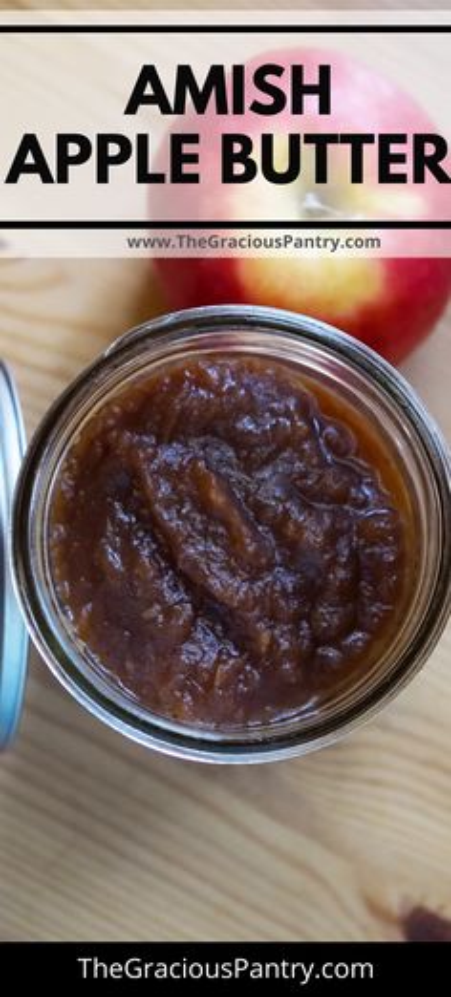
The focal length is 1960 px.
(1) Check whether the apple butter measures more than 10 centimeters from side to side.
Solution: No.
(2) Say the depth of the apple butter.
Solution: 33.5 centimeters.
